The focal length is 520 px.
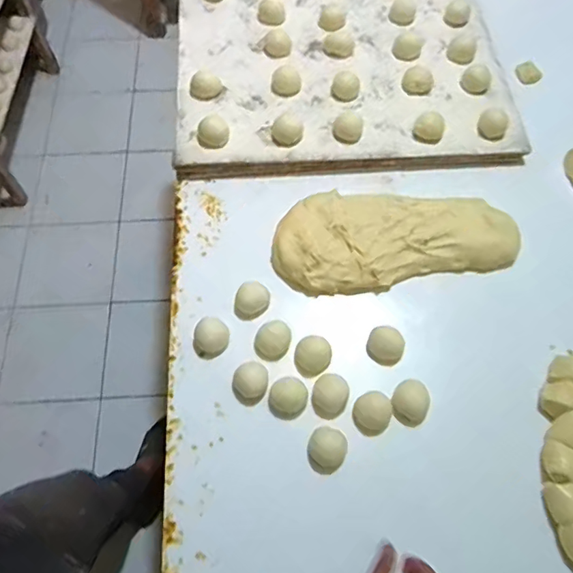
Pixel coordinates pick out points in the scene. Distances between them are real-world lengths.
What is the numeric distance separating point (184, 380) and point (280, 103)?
0.498m

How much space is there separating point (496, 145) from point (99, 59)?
1.936m

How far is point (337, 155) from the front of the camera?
2.799 feet

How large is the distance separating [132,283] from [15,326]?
38.1 cm

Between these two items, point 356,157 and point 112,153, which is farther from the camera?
point 112,153

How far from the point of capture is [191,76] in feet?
2.976

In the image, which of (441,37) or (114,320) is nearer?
(441,37)

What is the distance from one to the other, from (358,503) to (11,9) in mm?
2040

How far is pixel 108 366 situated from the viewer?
60.86 inches

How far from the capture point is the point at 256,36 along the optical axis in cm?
96.8

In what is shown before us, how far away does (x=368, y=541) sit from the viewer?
618mm

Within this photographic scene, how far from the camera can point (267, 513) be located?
64.7cm

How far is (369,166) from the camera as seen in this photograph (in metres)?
0.864

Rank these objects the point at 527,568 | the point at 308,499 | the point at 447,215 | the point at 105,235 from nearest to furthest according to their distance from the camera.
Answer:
the point at 308,499 < the point at 447,215 < the point at 527,568 < the point at 105,235

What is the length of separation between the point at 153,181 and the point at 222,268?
1157 mm

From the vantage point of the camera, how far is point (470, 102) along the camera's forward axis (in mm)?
912

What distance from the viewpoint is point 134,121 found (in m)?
1.972

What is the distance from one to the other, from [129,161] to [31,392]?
86.9 centimetres

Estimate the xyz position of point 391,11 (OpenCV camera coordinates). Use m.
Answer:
(0.204, -0.537, 1.011)

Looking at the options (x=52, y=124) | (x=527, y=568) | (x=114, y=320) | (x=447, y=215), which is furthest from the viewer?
(x=52, y=124)

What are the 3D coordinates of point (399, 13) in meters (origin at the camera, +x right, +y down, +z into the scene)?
(0.218, -0.527, 0.999)

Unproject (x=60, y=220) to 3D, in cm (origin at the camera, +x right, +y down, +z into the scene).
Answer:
(-77.9, -22.7, 178.4)

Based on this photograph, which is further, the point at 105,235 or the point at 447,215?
the point at 105,235
